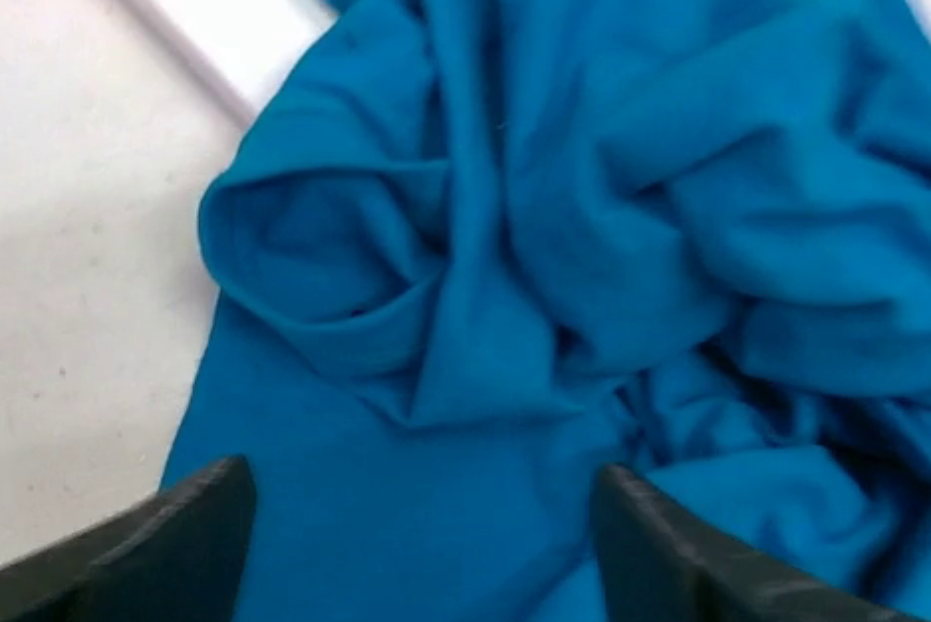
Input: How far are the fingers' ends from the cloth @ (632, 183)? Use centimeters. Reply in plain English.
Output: Measured at the fingertips, my distance to the cloth is 8.1 cm.
